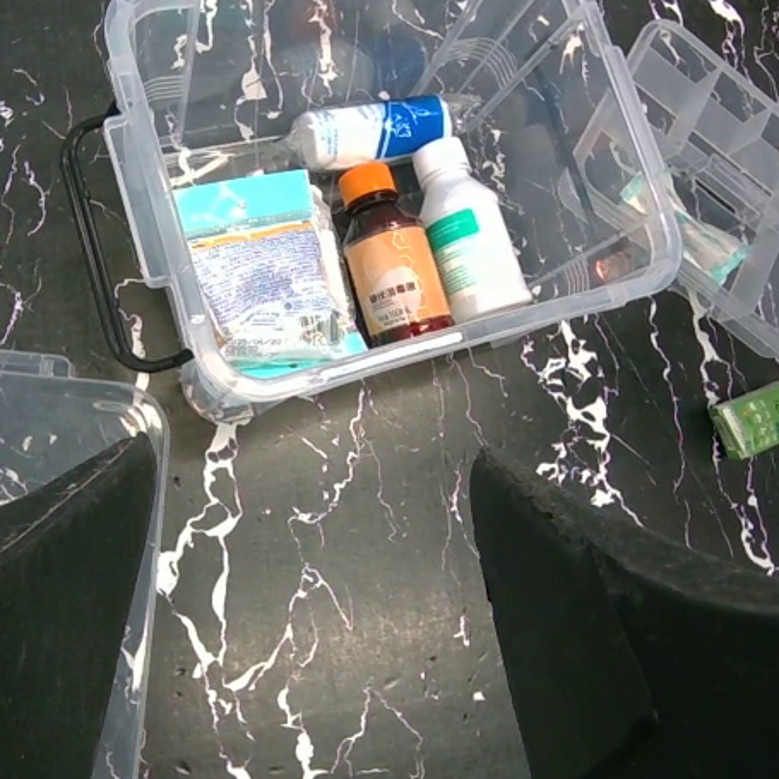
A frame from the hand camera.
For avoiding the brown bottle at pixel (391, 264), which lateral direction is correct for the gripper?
Left

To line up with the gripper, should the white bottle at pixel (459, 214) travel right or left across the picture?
Left

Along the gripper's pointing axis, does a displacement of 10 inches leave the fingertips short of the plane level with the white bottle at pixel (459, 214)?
Nope

